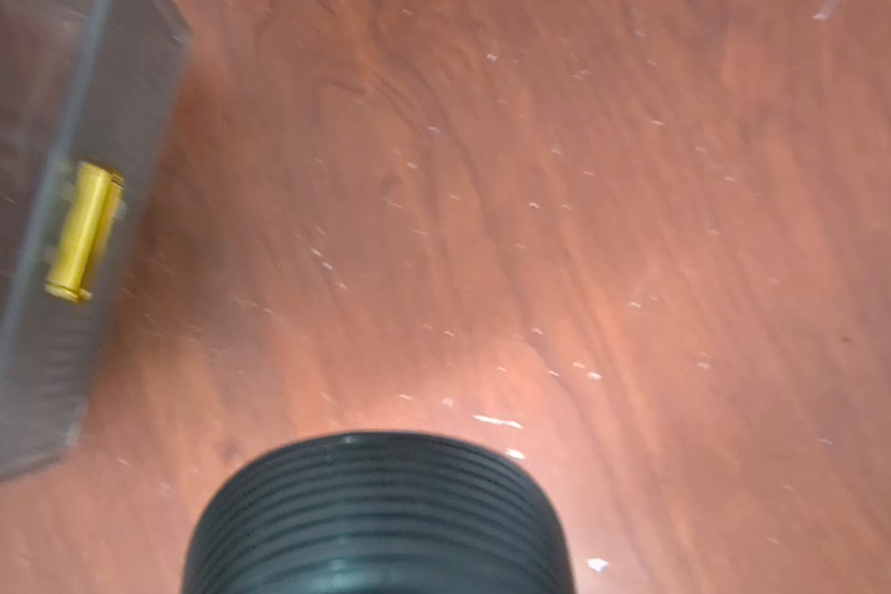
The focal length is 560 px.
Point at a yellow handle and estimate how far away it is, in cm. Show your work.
Position in the image: (98, 185)
Edge pixels: (67, 299), (104, 169)
Apparent size = sqrt((104 - 67)^2 + (299 - 169)^2) = 135 px
Actual size ≈ 4.9 cm
Depth = focal length * actual size / apparent size = 560 * 4.9 / 135 = 20.3 cm
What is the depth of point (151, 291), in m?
0.268
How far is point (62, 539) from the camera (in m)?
0.273
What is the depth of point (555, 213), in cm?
25.3
